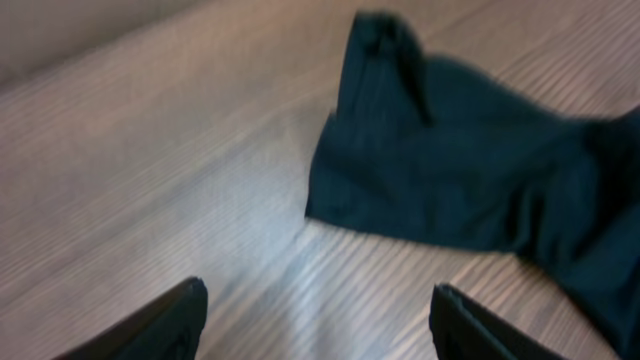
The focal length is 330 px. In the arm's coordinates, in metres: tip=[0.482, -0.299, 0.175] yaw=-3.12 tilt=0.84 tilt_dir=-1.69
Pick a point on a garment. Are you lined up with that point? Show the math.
Garment: pixel (454, 168)
Spot straight below the gripper: (283, 301)
Offset right in the picture ≈ 0.146 m
Offset up in the picture ≈ 0.115 m
Picture right, in the arm's axes = (cos(yaw), sin(yaw)) = (cos(-3.12), sin(-3.12)) = (-1.000, -0.022)
Picture up, in the arm's axes = (-sin(yaw), cos(yaw)) = (0.022, -1.000)
Move = offset right × picture right + offset up × picture up = 0.146 × (-1.000, -0.022) + 0.115 × (0.022, -1.000) = (-0.143, -0.118) m
Goal = tip + move = (0.482, -0.299) + (-0.143, -0.118) = (0.339, -0.417) m
Length of the move = √((-0.143)² + (-0.118)²) = 0.185 m
Lined up (within 0.02 m)? 0.185 ≥ 0.02, so no
